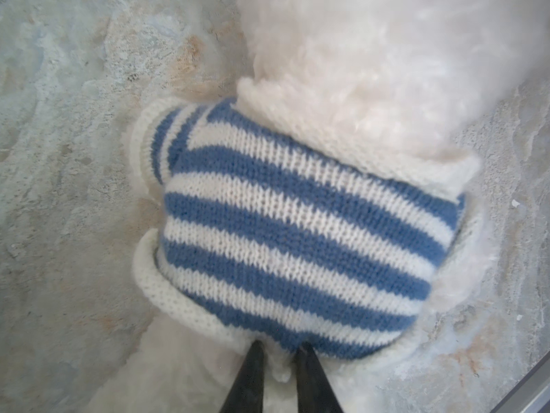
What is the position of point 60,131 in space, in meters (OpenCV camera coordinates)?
(-0.135, -0.044, 0.150)

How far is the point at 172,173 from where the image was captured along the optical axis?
0.097 meters

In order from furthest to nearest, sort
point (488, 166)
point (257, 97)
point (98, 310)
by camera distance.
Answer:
1. point (488, 166)
2. point (98, 310)
3. point (257, 97)

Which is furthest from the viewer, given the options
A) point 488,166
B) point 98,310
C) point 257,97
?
point 488,166

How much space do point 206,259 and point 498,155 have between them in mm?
239

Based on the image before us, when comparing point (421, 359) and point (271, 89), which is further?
point (421, 359)

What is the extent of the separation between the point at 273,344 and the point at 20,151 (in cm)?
18.5

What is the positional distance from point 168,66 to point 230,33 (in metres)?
0.048

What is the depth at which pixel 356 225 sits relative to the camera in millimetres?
72

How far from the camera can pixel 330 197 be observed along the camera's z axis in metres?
0.070

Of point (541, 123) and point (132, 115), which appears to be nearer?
point (132, 115)

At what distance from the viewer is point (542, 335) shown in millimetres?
172

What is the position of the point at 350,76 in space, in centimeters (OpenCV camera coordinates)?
(2.3, -3.6, 7.0)

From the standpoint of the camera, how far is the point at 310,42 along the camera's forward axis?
71 mm

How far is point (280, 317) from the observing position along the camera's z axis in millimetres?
78

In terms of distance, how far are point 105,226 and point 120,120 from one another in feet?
0.212

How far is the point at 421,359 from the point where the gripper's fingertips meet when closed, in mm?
133

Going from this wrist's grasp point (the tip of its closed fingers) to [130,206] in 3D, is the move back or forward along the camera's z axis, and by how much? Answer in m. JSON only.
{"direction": "forward", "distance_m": 0.058}

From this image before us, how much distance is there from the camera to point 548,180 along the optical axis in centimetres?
18.9

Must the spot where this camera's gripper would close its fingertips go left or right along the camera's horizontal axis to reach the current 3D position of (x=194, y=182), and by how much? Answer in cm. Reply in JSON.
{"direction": "left", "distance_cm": 2.9}

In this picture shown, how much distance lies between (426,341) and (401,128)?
0.160m

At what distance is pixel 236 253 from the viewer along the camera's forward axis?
0.251ft

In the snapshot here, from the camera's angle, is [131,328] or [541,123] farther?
[541,123]

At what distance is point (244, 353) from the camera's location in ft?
0.264

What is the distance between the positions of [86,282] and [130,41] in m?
0.149

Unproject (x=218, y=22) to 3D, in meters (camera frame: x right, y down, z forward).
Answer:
(-0.040, -0.121, 0.171)

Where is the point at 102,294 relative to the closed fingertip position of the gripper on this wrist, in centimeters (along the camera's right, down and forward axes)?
(-10.7, -0.6, 4.9)
